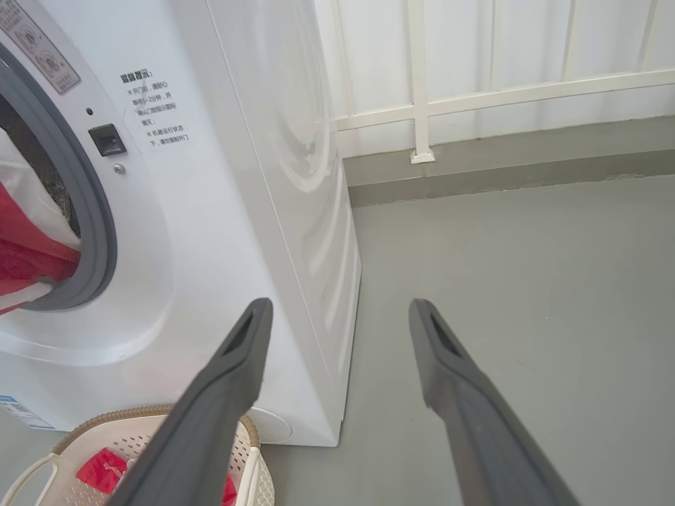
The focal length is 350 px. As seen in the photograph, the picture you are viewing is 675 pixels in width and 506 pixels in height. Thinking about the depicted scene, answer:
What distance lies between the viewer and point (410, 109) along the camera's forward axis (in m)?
0.993

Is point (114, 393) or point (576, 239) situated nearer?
point (114, 393)

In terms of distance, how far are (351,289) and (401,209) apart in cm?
40.7

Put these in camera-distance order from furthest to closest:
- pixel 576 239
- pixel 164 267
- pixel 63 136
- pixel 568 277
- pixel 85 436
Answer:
pixel 576 239
pixel 568 277
pixel 85 436
pixel 164 267
pixel 63 136

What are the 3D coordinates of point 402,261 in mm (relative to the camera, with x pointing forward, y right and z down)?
(806, 154, 22)

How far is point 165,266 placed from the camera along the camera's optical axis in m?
0.324

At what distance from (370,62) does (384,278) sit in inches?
25.31

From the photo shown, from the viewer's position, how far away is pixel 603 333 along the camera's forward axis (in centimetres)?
55.1

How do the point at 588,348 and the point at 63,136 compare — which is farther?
the point at 588,348

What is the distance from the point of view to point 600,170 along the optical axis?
90.9cm

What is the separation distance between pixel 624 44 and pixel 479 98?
39.9cm

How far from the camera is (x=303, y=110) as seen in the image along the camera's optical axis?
42.4 centimetres

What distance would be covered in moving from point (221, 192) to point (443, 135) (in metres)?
1.066

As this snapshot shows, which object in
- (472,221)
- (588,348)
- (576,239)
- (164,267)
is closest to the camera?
(164,267)

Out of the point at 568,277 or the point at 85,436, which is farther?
the point at 568,277

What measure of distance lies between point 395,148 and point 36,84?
103.4cm

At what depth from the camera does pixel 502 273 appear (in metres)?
0.709

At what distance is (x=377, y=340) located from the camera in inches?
25.04

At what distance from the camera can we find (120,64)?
209mm

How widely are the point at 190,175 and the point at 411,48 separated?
2.852 ft

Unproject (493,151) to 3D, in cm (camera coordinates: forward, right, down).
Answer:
(103.6, 47.2, -30.4)

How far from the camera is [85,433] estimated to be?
0.449 metres

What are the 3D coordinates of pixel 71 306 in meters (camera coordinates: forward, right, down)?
(0.397, -0.316, 0.064)
